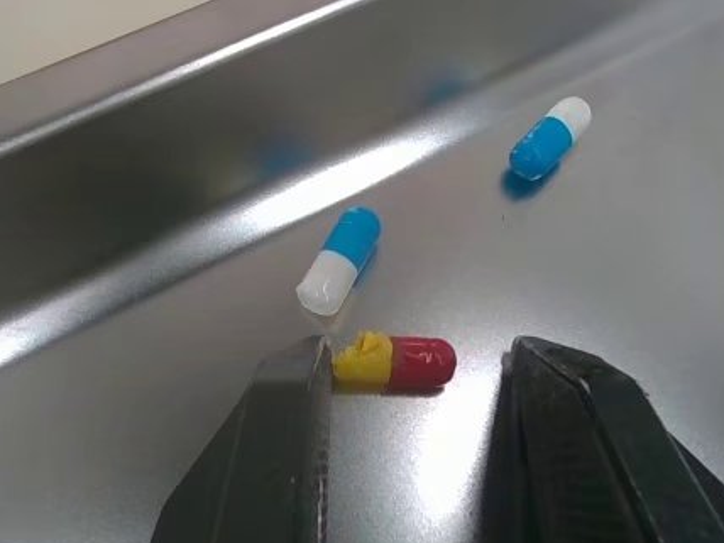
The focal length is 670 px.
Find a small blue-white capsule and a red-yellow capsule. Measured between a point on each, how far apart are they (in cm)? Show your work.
Small blue-white capsule: at (537, 156), depth: about 11.9 cm
Red-yellow capsule: at (378, 362), depth: about 10.4 cm
Offset across the image: about 4.5 cm
Depth offset = 11.9 - 10.4 = 1.5 cm
Distance = sqrt(offset across the image^2 + depth offset^2) = sqrt(4.5^2 + 1.5^2) = 4.7 cm
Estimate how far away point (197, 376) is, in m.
0.11
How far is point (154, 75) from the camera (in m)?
0.10
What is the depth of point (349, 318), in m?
0.11
